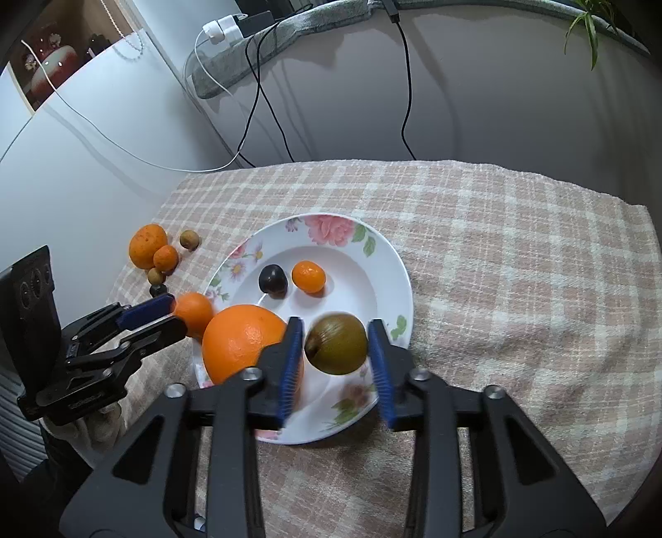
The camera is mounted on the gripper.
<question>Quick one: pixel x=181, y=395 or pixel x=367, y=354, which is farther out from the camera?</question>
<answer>Pixel x=367, y=354 is the farther one.</answer>
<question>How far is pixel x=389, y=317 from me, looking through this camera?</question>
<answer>The depth is 154 mm.</answer>
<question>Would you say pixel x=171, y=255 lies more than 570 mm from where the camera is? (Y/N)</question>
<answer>N</answer>
